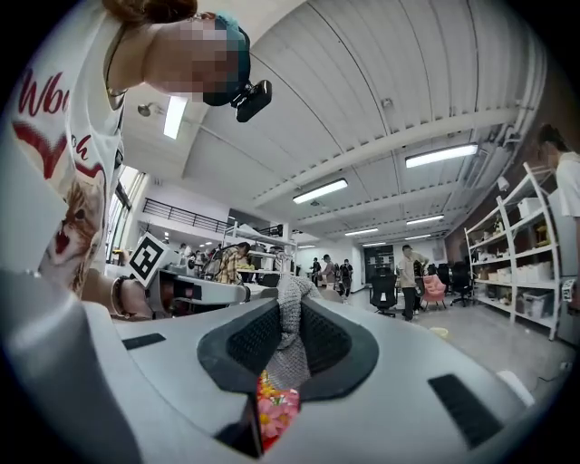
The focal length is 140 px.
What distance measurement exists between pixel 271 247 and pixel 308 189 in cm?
185.0

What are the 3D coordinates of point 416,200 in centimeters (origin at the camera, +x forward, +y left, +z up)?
(308.3, -356.5, 84.7)

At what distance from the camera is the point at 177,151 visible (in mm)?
1909

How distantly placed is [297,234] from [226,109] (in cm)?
438.5

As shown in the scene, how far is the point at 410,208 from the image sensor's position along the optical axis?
139.81 inches

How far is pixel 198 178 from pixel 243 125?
1.975 meters

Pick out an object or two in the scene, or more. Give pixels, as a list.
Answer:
- grey cloth (290, 336)

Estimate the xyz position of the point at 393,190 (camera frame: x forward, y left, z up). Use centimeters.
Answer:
(286.4, -251.2, 97.7)

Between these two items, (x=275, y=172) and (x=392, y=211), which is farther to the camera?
(x=392, y=211)

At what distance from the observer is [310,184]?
3.035 meters

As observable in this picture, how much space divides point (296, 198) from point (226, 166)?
1.617 metres

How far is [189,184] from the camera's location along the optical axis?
2.767 m

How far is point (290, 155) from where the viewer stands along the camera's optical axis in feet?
7.244

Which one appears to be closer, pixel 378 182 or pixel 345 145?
pixel 345 145

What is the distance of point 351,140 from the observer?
1.782 metres

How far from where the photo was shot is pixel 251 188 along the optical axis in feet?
10.588

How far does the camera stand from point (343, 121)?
4.960 ft

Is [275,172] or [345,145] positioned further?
[275,172]
